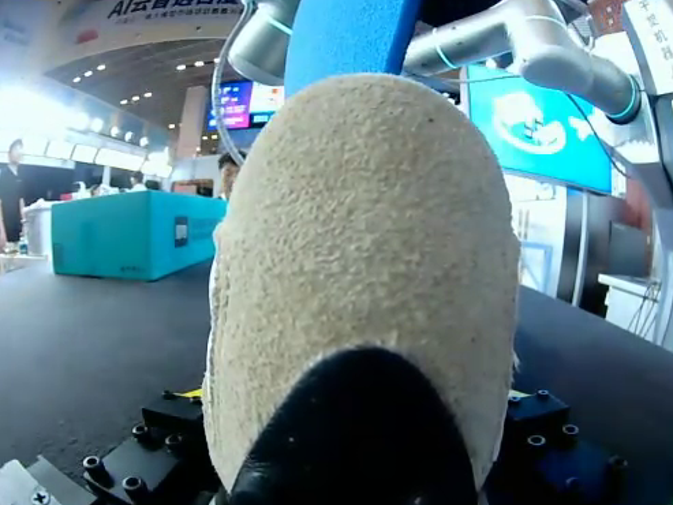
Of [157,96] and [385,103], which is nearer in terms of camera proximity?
[385,103]

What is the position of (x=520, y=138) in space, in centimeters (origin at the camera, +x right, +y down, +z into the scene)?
(102.3, -66.8, 130.3)

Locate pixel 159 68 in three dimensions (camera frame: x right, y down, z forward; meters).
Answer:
(-4.822, -4.948, 5.467)

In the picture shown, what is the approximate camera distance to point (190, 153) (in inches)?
252.12

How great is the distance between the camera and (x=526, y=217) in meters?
3.111

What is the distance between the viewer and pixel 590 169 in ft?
4.003

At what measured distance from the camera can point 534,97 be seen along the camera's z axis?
4.100ft

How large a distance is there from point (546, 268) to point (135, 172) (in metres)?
7.975

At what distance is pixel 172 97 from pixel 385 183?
8449 millimetres

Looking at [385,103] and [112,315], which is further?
[112,315]

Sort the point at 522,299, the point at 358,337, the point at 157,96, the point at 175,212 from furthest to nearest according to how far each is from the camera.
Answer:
the point at 157,96 → the point at 175,212 → the point at 522,299 → the point at 358,337

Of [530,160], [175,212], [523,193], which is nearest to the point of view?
[175,212]

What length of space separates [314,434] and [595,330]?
358 mm

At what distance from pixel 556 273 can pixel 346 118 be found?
2.251 meters

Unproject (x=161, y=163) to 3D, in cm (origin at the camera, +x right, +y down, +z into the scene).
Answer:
(-446.4, -231.5, 614.5)

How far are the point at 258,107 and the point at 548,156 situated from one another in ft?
24.860

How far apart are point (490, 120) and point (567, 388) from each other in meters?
1.623

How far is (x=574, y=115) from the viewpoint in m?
1.197

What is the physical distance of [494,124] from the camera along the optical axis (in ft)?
4.367

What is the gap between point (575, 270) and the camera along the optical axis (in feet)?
4.936

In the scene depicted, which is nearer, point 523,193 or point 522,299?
point 522,299

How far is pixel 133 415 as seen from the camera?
106 mm

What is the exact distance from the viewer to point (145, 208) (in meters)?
0.365
